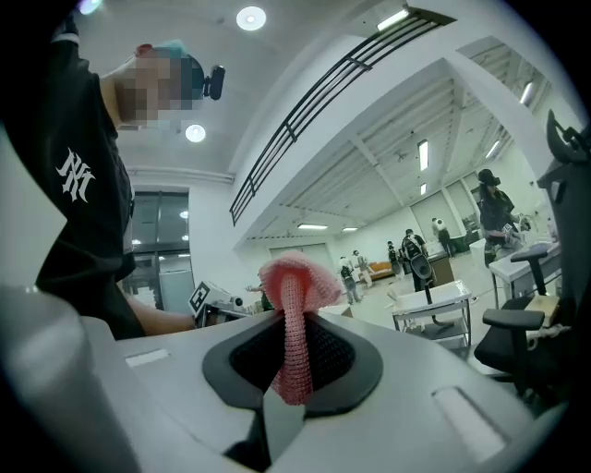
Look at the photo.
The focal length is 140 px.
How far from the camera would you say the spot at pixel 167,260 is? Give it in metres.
3.1 m
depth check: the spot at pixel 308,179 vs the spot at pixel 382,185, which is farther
the spot at pixel 382,185
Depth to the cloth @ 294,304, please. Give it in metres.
0.1 m
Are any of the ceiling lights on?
Yes, several are lit.
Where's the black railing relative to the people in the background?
The black railing is on the upper level, above the people in the background.
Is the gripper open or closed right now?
It's closed on the pink textured fabric.
